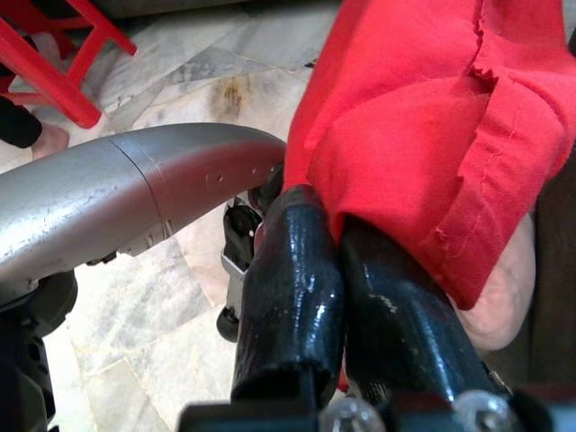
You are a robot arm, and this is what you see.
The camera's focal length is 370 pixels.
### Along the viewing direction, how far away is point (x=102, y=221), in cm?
~24.7 cm.

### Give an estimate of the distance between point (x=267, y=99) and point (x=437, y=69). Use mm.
~836 mm.

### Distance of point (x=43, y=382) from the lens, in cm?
~24.5 cm.

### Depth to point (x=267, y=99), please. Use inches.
~35.5 in.

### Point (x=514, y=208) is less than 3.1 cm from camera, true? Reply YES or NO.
NO.

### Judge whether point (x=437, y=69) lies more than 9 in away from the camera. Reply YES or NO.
NO.

